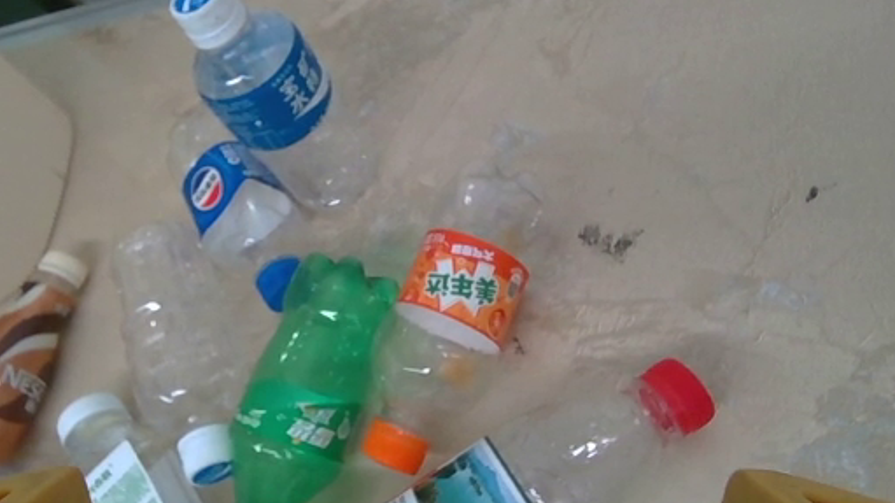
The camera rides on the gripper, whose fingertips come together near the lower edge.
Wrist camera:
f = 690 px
claw tip to the green bottle at (x=310, y=379) distance - 25.5 cm
the Pocari Sweat bottle at (x=260, y=76) left/right from fingers - left by 7.4 cm
the Pocari Sweat bottle at (x=260, y=76) along-axis offset from the gripper tips - 28.2 cm
